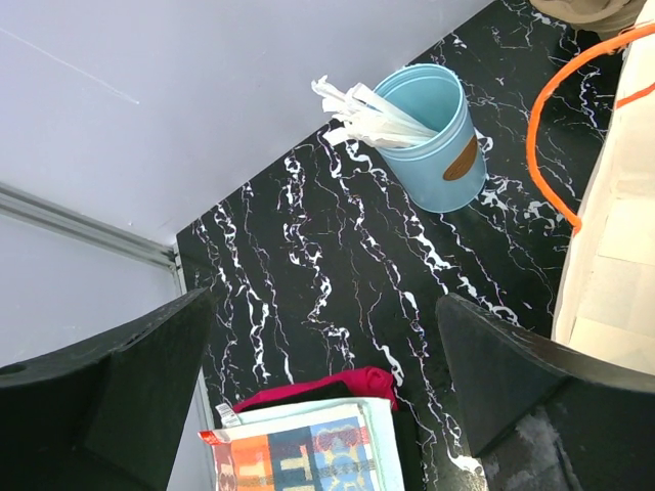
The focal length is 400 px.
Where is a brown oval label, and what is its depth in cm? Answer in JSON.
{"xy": [463, 164], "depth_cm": 43.5}
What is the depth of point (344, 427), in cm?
42.0
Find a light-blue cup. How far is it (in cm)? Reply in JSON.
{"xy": [442, 171], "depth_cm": 43.0}
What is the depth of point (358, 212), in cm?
58.4
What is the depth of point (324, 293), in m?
0.57
